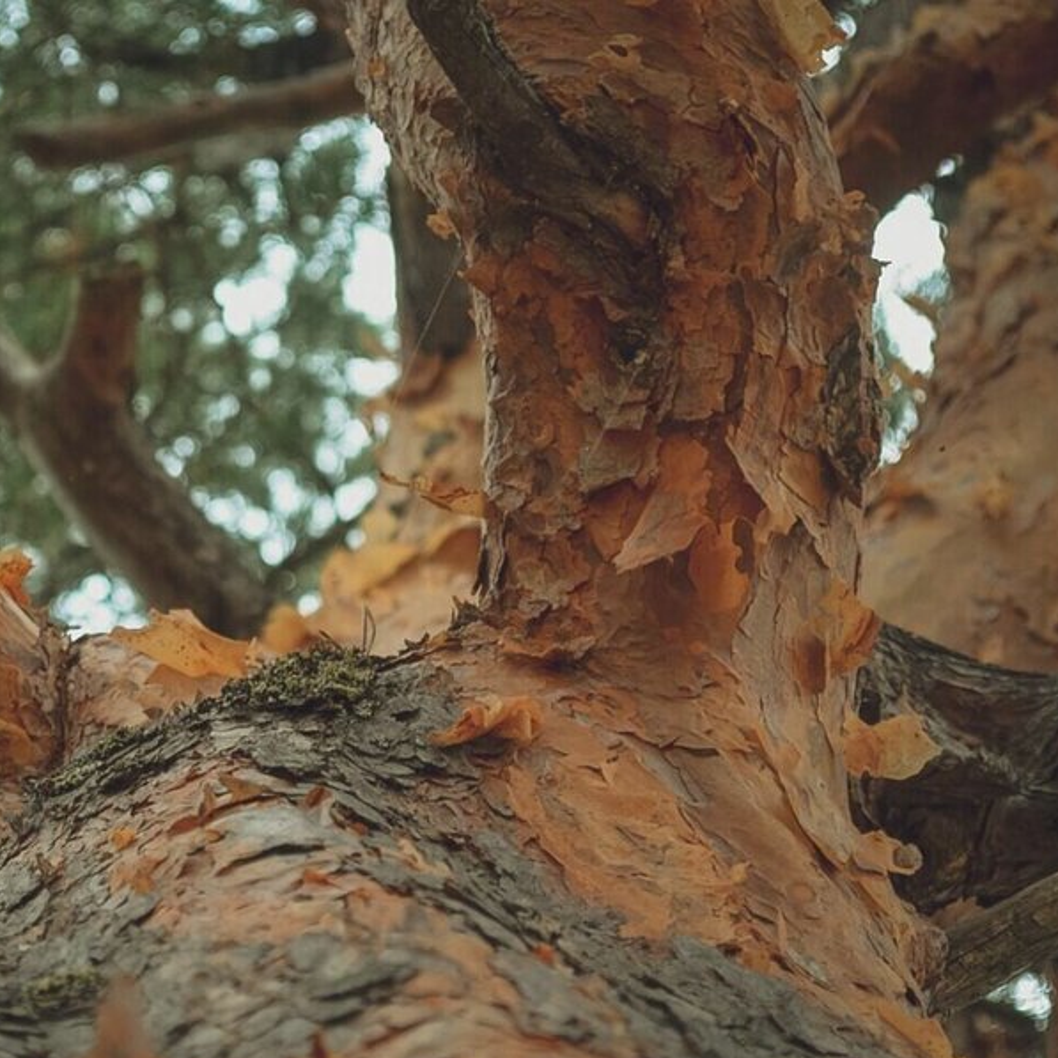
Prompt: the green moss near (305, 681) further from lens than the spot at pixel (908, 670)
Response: Nope

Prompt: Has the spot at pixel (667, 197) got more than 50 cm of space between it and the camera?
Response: Yep

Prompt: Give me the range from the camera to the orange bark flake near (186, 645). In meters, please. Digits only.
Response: 0.98

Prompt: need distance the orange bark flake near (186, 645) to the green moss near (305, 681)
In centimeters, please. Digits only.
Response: 10

